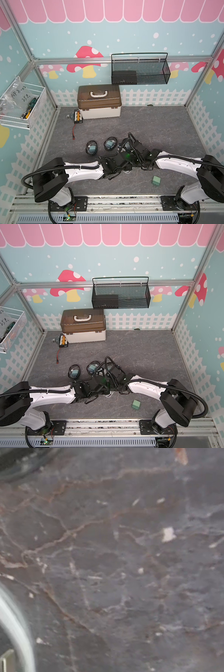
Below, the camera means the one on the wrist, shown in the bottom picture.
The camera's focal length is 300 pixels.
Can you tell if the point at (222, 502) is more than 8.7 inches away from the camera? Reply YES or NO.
NO
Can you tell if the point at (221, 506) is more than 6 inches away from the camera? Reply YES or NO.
NO
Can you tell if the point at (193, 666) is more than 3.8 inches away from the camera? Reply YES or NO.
YES
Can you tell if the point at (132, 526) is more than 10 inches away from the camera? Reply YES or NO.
NO
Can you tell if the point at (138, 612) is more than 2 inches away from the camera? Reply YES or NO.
YES
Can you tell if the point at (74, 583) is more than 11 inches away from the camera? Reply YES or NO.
NO
